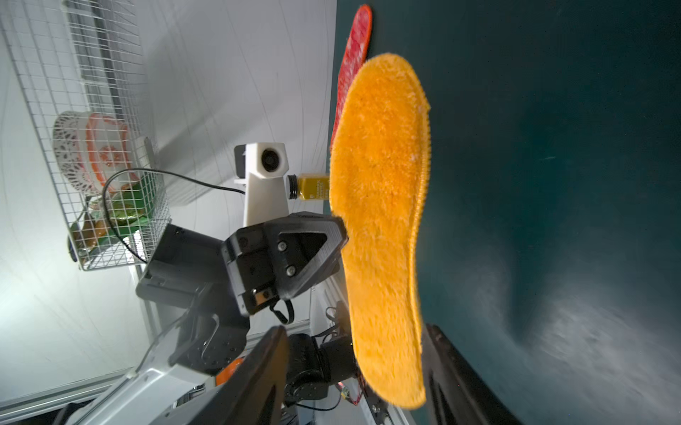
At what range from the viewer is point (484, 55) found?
0.646ft

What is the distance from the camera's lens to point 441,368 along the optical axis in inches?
3.03

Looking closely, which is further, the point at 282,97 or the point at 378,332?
the point at 282,97

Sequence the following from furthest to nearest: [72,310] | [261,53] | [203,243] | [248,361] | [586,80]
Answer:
[72,310], [261,53], [203,243], [586,80], [248,361]

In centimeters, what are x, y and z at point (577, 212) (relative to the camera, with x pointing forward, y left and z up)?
(14.7, -14.4, -0.2)

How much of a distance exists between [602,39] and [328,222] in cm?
19.0

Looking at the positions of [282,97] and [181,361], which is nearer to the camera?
[181,361]

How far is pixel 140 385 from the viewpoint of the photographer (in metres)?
0.260

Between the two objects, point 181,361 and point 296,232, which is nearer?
point 296,232

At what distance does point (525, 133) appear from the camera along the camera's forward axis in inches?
6.74

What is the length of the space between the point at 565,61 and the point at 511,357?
0.198 meters

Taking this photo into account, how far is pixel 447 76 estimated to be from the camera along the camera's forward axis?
23.0 centimetres

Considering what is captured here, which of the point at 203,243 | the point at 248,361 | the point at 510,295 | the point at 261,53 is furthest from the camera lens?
the point at 261,53

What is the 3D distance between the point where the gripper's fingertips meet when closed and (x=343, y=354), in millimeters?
360

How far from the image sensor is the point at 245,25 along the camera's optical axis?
454mm

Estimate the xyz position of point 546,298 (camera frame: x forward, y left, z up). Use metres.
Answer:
(0.163, -0.138, -0.057)

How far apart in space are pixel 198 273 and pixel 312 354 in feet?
0.815

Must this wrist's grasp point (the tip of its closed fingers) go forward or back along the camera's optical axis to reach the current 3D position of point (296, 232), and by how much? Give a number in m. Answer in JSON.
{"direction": "forward", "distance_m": 0.089}

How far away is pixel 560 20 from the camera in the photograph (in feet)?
0.495

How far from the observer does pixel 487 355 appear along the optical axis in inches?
8.00

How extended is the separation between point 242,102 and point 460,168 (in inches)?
17.72

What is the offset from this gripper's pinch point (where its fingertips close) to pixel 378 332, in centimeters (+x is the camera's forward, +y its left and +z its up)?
(6.4, -2.2, -2.6)

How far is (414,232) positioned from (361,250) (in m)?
0.050

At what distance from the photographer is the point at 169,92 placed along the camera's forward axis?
1.477ft

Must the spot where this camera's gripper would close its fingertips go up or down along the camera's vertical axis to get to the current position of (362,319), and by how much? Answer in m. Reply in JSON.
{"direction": "down", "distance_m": 0.025}

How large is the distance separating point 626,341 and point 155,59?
2.167ft

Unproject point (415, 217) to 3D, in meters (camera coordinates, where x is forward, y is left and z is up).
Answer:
(0.131, -0.039, -0.004)
